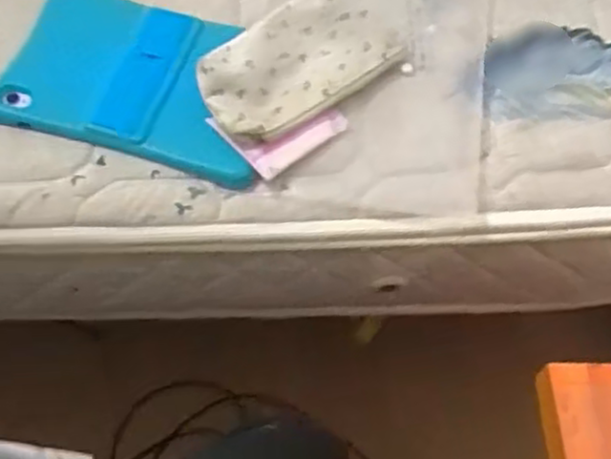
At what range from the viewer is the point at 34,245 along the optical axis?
0.65 meters

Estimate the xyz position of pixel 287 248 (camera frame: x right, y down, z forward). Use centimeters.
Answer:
(-1.6, 1.7, 65.6)

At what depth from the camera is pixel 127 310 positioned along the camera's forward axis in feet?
2.57

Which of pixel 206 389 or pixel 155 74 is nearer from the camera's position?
pixel 155 74

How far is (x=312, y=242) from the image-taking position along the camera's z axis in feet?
2.13

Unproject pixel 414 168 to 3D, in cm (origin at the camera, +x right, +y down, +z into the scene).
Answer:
(10.1, -5.7, 67.7)

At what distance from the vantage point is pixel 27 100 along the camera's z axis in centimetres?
69.1

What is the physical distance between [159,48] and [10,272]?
0.26m

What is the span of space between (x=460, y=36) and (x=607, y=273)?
0.28 m

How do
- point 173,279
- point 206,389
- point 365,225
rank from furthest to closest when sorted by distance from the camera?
point 206,389 → point 173,279 → point 365,225

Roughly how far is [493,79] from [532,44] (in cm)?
6.3

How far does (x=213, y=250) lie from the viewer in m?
0.66

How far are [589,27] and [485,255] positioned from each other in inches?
11.03

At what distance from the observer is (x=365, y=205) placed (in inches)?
25.88

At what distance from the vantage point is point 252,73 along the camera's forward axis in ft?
2.20

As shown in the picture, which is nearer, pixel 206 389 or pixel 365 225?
pixel 365 225

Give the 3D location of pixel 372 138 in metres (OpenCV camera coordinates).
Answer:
(0.063, -0.085, 0.689)

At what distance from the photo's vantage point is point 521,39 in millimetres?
746

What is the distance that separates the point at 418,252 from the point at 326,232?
0.09 m

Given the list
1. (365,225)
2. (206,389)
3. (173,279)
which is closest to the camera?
(365,225)

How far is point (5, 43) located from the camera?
0.74 m

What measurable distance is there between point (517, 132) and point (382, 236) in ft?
0.56

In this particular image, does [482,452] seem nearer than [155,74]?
No
